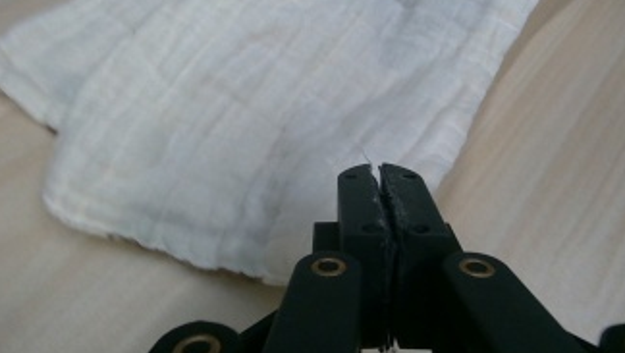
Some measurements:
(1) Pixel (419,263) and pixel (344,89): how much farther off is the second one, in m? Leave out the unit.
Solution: 0.11
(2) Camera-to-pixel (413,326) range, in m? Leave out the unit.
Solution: 0.08
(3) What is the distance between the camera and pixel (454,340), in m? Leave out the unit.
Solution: 0.07
